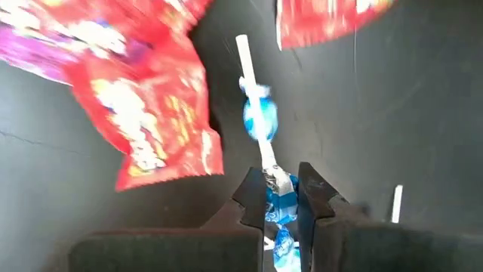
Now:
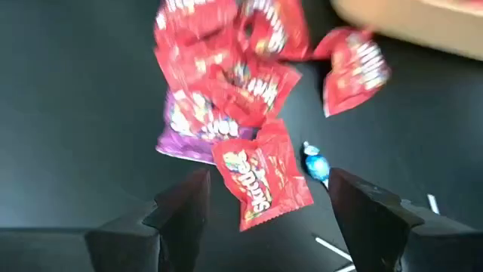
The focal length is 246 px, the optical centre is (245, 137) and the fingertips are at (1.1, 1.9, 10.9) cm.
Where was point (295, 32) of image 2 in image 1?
out of view
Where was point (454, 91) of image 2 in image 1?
out of view
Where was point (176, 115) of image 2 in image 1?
out of view
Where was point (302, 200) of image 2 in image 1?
[212, 166]
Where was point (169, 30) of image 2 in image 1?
out of view
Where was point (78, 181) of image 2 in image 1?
out of view
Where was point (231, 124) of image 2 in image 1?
[109, 32]
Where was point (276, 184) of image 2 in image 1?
[174, 138]
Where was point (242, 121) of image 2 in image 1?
[125, 29]
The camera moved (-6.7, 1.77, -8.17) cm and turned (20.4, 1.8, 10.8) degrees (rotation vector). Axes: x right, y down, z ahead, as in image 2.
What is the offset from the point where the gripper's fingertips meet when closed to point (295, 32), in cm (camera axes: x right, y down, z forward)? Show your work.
Same point in image 1: out of view, so can't triangulate
Estimated depth ≈ 20.5 cm
Right of the camera = (x − centre x) × depth / focal length = (295 − 245) × 20.5 / 246 = 4.2 cm
Down from the camera = (y − centre y) × depth / focal length = (32 − 137) × 20.5 / 246 = -8.8 cm
Offset = (right, down, depth) − fingertips = (4.2, -8.8, 20.5) − (1.1, 1.9, 10.9) = (3.1, -10.7, 9.6) cm
Would closing now pinch that exact spot? no
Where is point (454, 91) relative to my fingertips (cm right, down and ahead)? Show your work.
Same point in image 1: out of view, so can't triangulate
Estimated depth ≈ 23.9 cm
Right of the camera ≈ 20.6 cm
Down from the camera ≈ -4.6 cm
Offset = (right, down, depth) − fingertips = (20.6, -4.6, 23.9) − (1.1, 1.9, 10.9) = (19.5, -6.5, 13.0) cm
Would closing now pinch that exact spot? no
